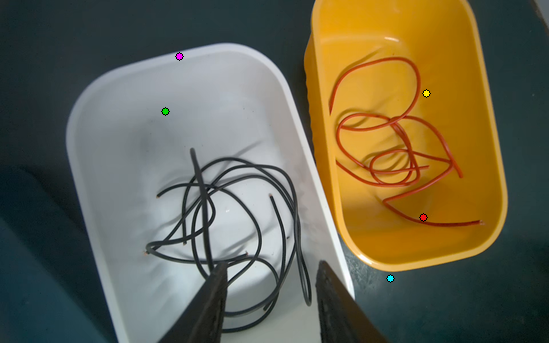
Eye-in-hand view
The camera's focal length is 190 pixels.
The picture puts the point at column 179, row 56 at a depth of 14.4 cm.
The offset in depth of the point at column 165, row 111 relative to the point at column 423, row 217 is -3.2 cm.
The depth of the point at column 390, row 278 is 21.7 cm.
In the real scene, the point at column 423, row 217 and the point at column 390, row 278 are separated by 7.5 cm, point to point.
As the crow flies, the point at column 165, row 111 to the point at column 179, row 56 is 6.2 cm.
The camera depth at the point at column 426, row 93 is 22.6 cm.
